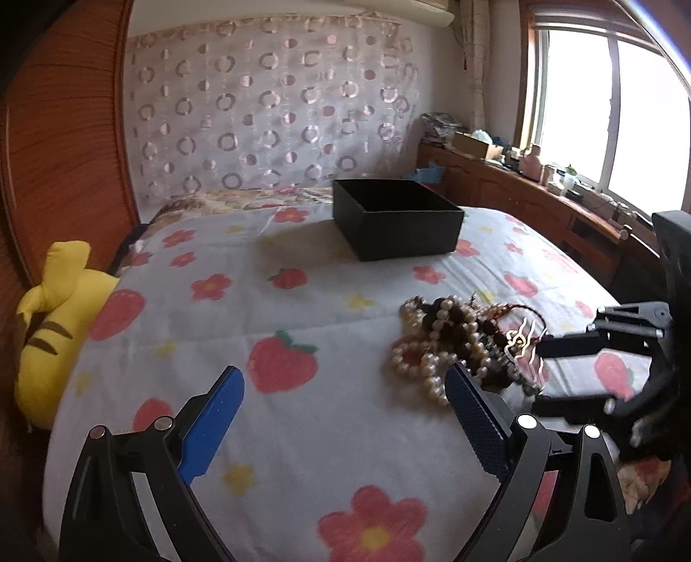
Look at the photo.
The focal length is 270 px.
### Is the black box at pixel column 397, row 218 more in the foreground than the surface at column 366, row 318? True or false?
False

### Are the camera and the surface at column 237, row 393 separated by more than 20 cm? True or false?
False

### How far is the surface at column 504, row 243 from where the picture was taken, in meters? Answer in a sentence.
From the viewpoint of this photo, the surface at column 504, row 243 is 0.358 m away.

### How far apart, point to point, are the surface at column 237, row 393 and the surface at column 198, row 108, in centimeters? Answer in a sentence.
From the surface at column 237, row 393 to the surface at column 198, row 108 it is 212.4 cm.

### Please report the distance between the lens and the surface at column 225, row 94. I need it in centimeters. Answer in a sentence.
The camera is separated from the surface at column 225, row 94 by 135.8 cm.

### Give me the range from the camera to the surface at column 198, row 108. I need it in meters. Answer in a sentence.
From the viewpoint of this photo, the surface at column 198, row 108 is 1.351 m away.

